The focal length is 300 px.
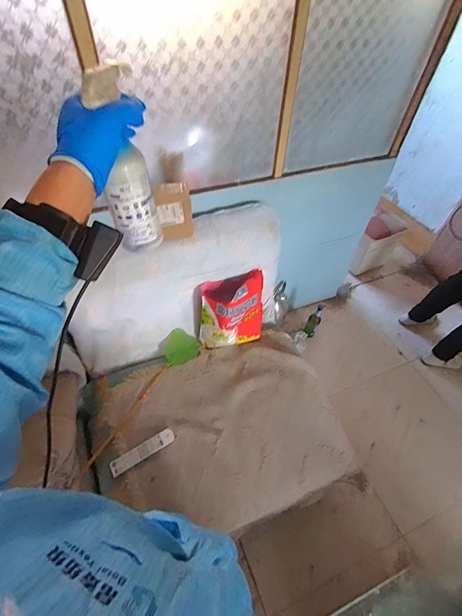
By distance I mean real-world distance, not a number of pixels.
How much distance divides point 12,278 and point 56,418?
769 mm

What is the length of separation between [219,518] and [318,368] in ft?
3.58

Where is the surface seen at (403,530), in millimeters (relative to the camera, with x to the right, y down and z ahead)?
(736, 946, 1283)

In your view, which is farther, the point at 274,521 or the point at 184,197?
the point at 274,521

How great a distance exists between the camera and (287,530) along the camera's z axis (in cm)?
122.3

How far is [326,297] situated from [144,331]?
1.35 meters

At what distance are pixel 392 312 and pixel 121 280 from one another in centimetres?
176.8

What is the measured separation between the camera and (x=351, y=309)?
2.07 meters

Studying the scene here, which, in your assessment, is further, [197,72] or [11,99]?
[197,72]

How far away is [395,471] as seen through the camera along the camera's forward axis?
145.2cm

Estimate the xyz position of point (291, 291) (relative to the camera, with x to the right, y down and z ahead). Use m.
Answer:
(0.380, -0.100, 1.893)

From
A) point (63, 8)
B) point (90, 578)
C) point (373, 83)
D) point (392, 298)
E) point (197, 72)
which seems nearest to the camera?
point (90, 578)

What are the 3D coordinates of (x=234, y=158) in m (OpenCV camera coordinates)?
(0.013, -0.549, 1.109)

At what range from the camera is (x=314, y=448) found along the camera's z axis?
102.8cm

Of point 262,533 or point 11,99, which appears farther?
point 262,533

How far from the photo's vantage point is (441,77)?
6.762ft

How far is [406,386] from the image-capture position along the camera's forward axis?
5.412 ft

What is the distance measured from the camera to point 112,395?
1.10m

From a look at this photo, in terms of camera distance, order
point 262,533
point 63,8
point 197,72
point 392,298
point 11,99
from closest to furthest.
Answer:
point 63,8
point 11,99
point 197,72
point 262,533
point 392,298

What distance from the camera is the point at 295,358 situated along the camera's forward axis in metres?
1.24

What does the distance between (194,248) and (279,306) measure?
659 mm

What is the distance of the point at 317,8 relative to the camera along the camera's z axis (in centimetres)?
87.9

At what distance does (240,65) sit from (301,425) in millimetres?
1177
